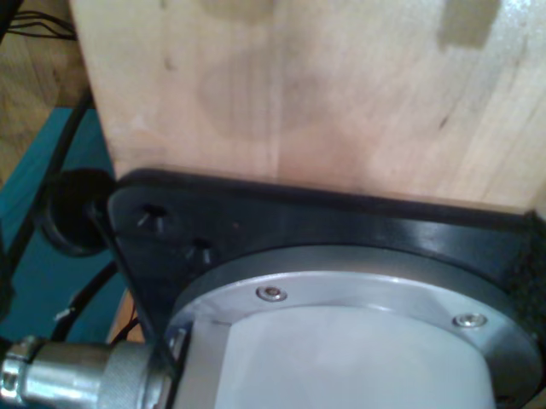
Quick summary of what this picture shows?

A blurry close-up of a round silver base with screws on a black plate, beside a pale wooden surface, with cables and something teal at the left.

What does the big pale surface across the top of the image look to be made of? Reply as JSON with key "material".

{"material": "wood"}

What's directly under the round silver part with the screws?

a black plate

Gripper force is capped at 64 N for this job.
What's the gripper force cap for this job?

64 N

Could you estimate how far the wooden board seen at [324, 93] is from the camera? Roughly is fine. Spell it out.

eleven centimetres

